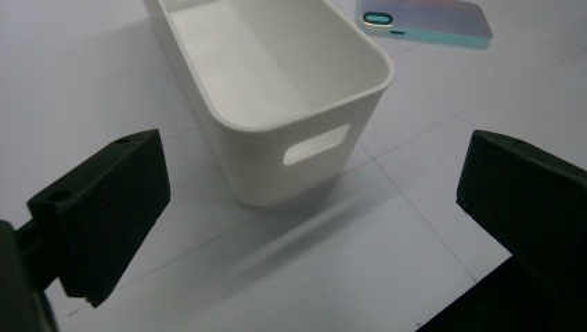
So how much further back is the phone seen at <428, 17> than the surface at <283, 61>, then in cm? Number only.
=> 7
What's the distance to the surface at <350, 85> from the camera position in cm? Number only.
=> 19
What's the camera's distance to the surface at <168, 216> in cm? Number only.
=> 20
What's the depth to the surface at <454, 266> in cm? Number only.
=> 20
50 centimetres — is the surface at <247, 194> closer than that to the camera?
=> yes
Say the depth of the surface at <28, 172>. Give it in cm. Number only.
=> 21
